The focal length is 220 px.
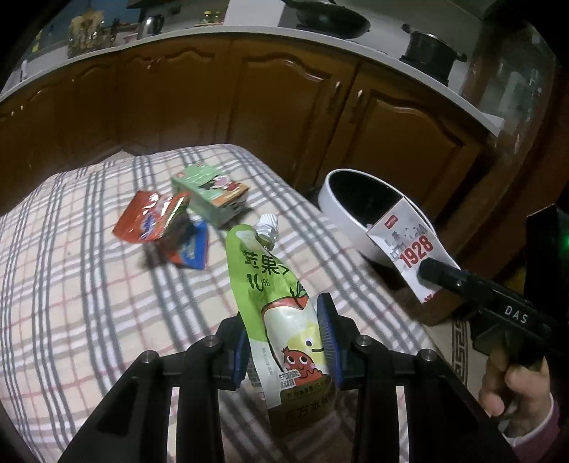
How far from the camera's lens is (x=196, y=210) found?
23.4 cm

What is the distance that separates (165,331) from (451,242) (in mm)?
777

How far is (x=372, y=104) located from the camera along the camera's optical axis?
533mm

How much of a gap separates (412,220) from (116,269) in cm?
27.4

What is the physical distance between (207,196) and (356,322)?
0.639 feet

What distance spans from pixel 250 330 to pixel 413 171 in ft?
2.377

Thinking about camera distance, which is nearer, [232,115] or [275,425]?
[275,425]

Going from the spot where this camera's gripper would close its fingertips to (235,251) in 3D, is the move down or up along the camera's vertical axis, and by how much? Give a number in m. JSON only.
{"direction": "up", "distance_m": 0.030}

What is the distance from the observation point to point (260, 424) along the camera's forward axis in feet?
0.380

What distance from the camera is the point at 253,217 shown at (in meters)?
0.253

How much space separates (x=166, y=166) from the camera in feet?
0.911

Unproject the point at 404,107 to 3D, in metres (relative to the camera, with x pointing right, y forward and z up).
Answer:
(0.348, 0.492, 0.404)

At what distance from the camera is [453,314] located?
2.946 ft

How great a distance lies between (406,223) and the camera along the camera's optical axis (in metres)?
0.166

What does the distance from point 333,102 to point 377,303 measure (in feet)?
2.038

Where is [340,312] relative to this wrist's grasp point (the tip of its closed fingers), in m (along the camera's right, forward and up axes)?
(0.050, 0.065, -0.029)

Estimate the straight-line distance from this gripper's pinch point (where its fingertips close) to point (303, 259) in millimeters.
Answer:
99

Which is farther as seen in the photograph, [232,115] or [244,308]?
[232,115]

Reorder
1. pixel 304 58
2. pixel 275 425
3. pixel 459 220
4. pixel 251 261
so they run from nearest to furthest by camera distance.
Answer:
pixel 275 425 → pixel 251 261 → pixel 304 58 → pixel 459 220

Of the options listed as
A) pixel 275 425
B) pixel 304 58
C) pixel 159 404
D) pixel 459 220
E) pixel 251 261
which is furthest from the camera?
pixel 459 220

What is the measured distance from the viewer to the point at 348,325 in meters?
0.094

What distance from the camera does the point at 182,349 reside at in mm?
141

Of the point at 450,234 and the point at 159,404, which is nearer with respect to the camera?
the point at 159,404

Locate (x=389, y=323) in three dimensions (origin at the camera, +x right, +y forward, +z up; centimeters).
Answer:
(9.9, 18.8, -7.7)

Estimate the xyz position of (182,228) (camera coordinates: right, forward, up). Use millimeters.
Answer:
(-101, 196, 14)

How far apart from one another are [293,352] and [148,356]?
0.213 ft

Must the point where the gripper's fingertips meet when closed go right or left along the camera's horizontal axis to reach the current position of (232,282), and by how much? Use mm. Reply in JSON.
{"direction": "left", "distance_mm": 27}
